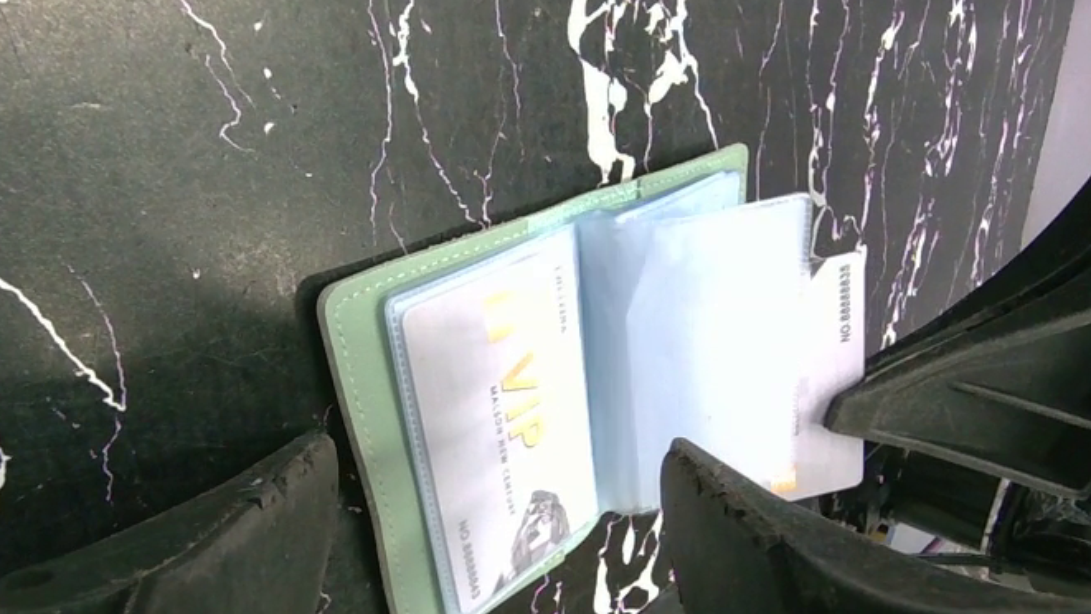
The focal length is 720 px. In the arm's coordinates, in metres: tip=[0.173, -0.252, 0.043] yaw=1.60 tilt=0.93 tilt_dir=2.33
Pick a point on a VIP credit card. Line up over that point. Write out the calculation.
VIP credit card: at (514, 423)
Spot straight below the gripper: (432, 421)
Offset right in the picture ≈ 0.026 m
Offset up in the picture ≈ -0.008 m
Picture right, in the arm's axes = (cos(yaw), sin(yaw)) = (cos(1.60), sin(1.60)) = (-0.029, 1.000)
Picture up, in the arm's axes = (-sin(yaw), cos(yaw)) = (-1.000, -0.029)
Move = offset right × picture right + offset up × picture up = 0.026 × (-0.029, 1.000) + (-0.008) × (-1.000, -0.029) = (0.007, 0.026) m
New position = tip + move = (0.173, -0.252) + (0.007, 0.026) = (0.180, -0.226) m
Length of the move = √(0.007² + 0.026²) = 0.027 m
Lined up before moving (within 0.02 m)? 0.027 ≥ 0.02, so no
